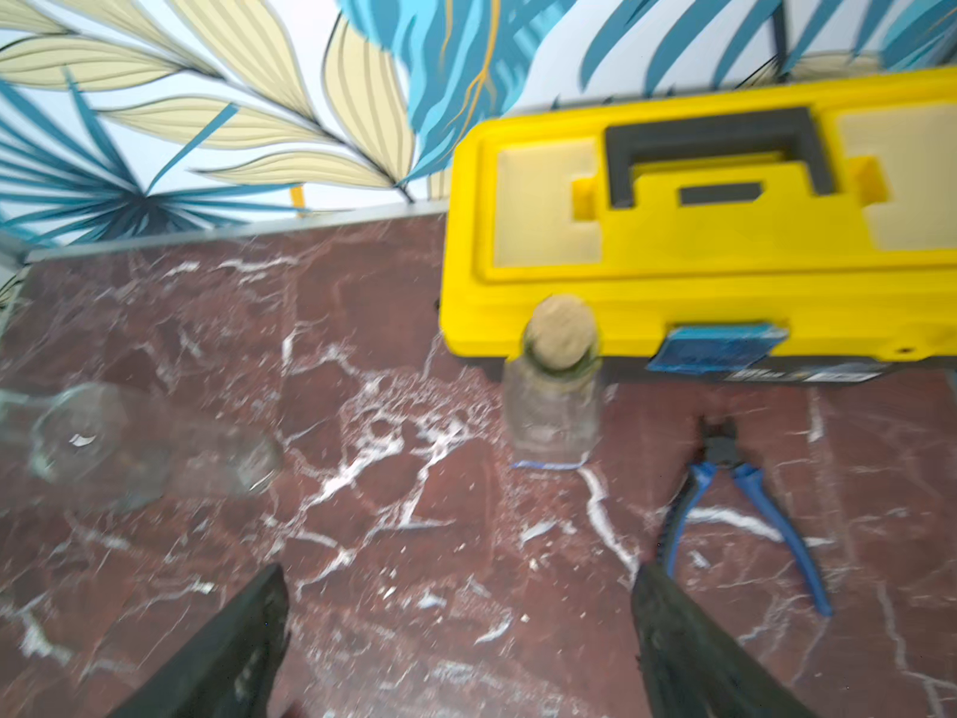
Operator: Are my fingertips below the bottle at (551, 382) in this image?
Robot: yes
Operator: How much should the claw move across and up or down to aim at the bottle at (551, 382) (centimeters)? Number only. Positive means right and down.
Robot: 3.5, -1.1
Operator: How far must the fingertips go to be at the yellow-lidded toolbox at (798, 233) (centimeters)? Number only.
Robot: 26.9
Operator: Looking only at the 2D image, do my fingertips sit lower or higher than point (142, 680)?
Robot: higher
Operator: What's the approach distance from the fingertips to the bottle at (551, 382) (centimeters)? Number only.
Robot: 6.9
